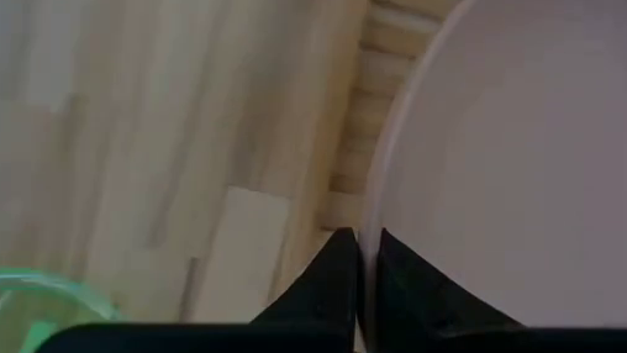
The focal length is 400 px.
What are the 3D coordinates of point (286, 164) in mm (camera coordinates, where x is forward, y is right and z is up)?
(256, -17, 7)

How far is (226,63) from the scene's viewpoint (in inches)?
9.38

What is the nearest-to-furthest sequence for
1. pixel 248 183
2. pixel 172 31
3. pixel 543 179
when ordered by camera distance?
pixel 543 179, pixel 172 31, pixel 248 183

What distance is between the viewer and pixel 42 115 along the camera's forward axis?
226 millimetres

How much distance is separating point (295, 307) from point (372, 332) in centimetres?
3.5

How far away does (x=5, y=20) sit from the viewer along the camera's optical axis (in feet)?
0.704

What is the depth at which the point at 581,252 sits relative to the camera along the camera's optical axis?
0.157 m

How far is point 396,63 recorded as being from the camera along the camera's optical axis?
25.2 cm

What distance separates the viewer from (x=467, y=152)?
128mm

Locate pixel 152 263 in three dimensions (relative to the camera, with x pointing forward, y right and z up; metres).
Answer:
(0.253, -0.101, -0.055)

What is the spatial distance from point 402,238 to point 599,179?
0.318 ft

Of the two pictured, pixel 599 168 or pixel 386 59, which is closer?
pixel 599 168

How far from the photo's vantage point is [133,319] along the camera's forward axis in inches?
10.16

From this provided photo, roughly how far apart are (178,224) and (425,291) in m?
0.210

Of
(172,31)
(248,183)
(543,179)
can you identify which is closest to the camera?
(543,179)

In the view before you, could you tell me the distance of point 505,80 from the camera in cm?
13.0

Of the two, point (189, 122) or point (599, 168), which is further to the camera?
point (189, 122)

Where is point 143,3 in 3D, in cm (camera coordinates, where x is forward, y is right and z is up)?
(22.4, -9.4, 9.6)

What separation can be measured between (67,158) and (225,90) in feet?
0.320

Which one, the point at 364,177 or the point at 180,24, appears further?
the point at 364,177

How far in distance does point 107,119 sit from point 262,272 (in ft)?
0.434

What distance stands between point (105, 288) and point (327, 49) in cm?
19.9

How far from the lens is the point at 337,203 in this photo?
26.4 cm
